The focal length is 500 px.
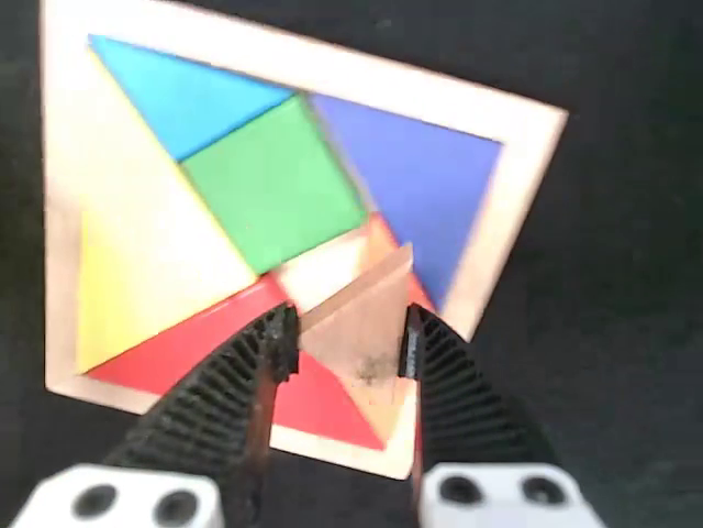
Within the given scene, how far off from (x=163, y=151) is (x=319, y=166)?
41 millimetres

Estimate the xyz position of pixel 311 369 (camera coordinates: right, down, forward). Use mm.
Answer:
(-10, 34, 152)

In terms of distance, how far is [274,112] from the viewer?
12.2 centimetres

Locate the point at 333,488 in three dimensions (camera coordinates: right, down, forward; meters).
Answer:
(-0.004, 0.084, 0.180)

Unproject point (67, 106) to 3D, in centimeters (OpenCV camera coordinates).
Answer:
(-7.1, -3.8, 12.8)

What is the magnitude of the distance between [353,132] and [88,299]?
0.307 feet

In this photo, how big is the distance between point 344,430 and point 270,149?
92 millimetres

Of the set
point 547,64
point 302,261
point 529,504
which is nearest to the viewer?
point 529,504

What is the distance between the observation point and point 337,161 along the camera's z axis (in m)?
0.127

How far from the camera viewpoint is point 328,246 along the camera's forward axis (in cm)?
13.8

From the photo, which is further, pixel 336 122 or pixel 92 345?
pixel 92 345

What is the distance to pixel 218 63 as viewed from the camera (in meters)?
0.120

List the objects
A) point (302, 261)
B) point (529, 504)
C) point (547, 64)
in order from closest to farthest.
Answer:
1. point (529, 504)
2. point (547, 64)
3. point (302, 261)

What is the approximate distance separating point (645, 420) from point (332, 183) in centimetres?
12.5

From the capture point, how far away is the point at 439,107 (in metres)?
0.121

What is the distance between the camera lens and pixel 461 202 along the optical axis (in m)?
0.128

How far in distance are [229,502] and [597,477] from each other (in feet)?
0.472

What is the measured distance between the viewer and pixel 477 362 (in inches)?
4.13

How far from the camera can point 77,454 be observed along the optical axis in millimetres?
180

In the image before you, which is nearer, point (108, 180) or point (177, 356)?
point (108, 180)

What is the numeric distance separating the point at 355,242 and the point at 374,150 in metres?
0.026

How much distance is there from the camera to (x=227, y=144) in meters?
0.127
